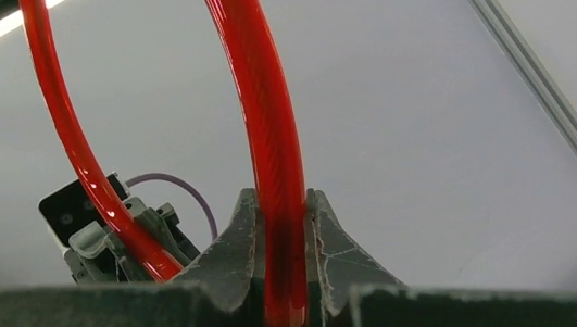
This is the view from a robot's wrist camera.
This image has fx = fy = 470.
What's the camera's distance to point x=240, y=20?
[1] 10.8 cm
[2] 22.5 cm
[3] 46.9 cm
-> [1] 10.8 cm
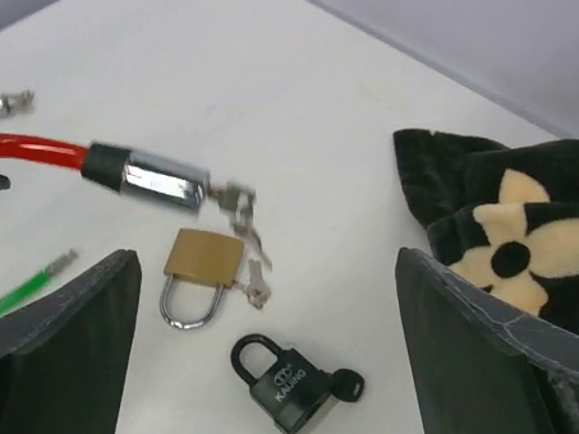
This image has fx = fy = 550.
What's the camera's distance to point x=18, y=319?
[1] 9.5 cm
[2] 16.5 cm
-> [1] 9.5 cm
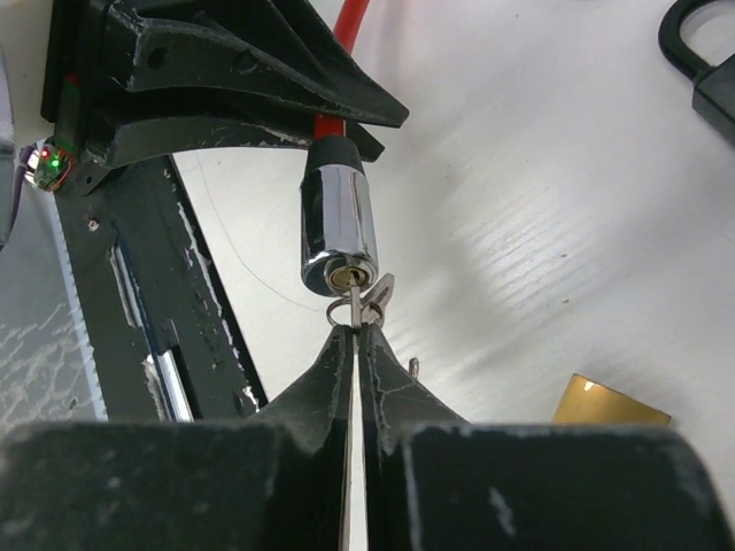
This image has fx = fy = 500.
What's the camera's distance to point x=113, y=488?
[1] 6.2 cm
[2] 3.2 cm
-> [2] 3.2 cm
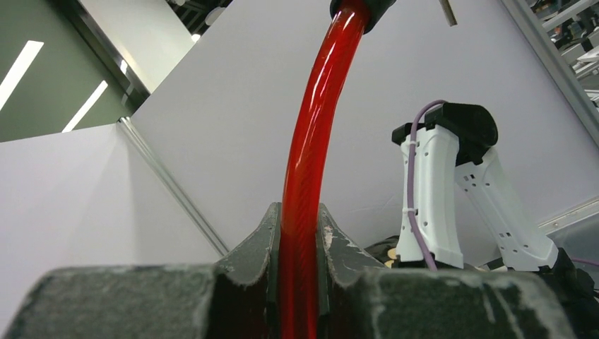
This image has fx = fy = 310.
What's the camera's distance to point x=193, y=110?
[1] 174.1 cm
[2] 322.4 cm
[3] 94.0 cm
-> [3] 94.0 cm
